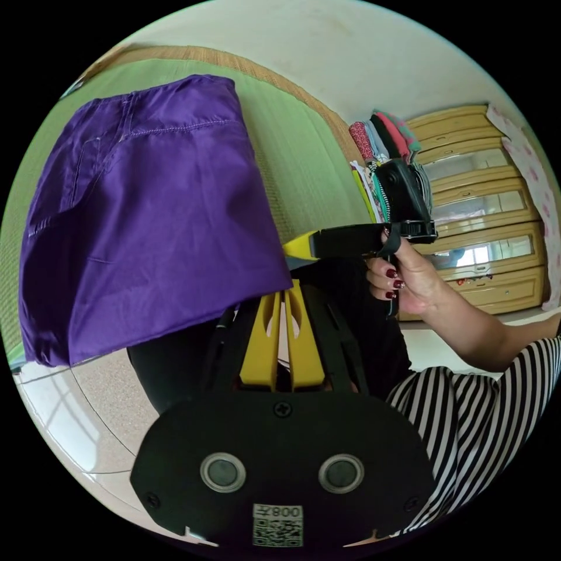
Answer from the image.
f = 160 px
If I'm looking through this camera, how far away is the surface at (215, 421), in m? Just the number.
0.042
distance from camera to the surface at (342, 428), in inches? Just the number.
1.6
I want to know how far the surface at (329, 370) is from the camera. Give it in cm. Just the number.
6.5
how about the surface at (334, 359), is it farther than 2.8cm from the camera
Yes.
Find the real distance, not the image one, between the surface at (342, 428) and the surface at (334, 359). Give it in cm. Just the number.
3.3
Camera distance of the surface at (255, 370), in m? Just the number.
0.066
